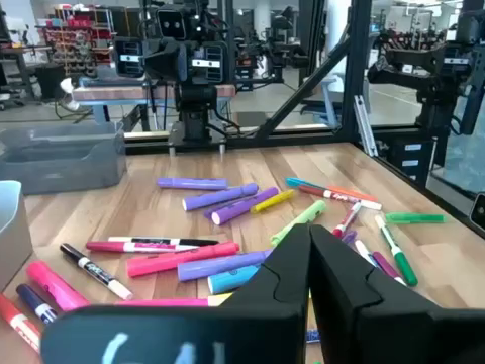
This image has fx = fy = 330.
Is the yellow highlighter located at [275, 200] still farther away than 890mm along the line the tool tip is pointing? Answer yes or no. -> No
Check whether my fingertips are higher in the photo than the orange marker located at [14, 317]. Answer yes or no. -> Yes
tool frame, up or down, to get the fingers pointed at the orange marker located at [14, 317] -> down
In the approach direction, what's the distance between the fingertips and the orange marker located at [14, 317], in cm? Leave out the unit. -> 13.1
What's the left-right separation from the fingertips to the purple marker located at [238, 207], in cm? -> left by 7.4
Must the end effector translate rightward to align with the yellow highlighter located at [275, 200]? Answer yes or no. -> No
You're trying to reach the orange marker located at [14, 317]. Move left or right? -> left
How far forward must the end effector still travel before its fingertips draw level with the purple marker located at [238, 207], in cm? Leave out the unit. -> 33.0
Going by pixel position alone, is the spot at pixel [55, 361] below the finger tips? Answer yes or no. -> Yes
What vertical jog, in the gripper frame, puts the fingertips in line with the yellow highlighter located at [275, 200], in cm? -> down by 13.6
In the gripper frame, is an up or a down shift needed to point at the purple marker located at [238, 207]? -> down
